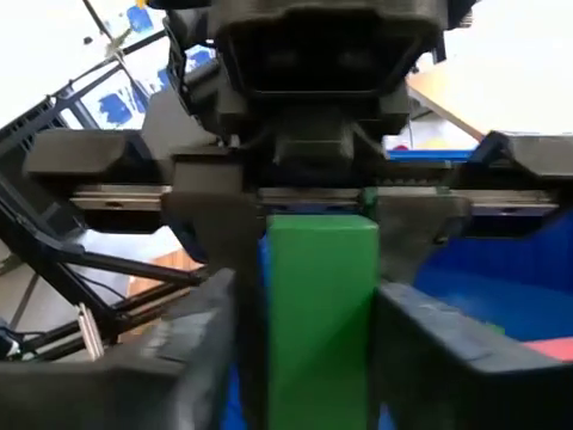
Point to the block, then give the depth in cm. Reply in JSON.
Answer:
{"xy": [359, 346], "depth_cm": 9.5}

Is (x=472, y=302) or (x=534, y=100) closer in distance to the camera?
(x=472, y=302)

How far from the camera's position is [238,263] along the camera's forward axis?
123 millimetres

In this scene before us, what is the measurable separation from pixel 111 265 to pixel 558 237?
2.075 feet

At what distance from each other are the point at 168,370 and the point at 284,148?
0.279 feet

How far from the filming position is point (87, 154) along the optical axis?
0.122m

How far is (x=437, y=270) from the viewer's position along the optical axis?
22.36 inches

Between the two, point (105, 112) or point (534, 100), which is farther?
point (105, 112)

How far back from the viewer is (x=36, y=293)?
2.299m

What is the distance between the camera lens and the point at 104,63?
2631mm

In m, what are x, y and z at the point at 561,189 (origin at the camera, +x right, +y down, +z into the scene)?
(0.094, -0.009, 0.137)

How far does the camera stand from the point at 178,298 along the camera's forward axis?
74.3cm

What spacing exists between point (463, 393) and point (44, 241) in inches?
26.56

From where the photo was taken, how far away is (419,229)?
0.408 feet

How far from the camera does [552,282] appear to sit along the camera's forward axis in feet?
1.559

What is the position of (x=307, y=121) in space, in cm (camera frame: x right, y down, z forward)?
(0.7, -3.1, 12.8)

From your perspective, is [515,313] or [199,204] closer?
[199,204]

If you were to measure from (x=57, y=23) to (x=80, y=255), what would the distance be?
240.7 cm
